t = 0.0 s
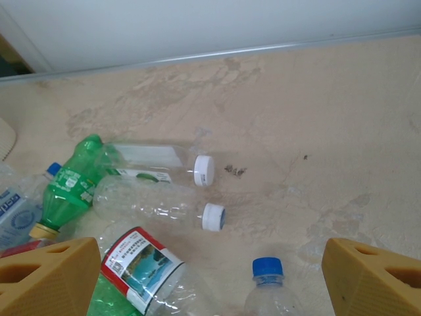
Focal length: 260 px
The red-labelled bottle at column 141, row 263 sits one hundred eighty-seven millimetres from the gripper's fingertips.
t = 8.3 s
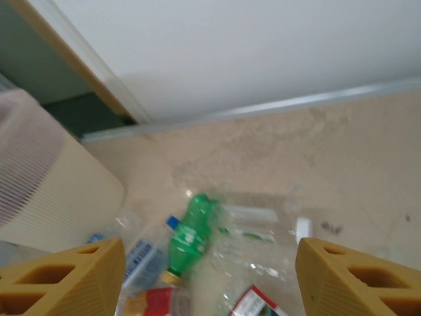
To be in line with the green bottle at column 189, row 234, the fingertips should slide thirty-six millimetres left.
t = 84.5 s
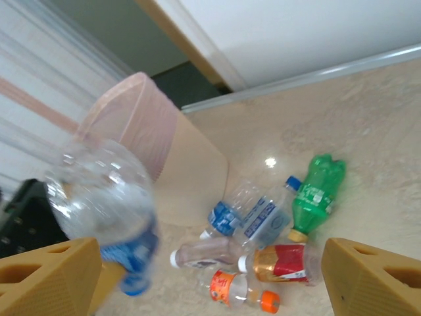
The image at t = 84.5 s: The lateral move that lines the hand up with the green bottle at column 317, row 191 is one hundred seventy-three millimetres right.
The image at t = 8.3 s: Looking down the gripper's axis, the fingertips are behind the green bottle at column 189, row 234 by two hundred fifty-eight millimetres.
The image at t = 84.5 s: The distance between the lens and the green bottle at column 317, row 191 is four hundred twenty-two millimetres.
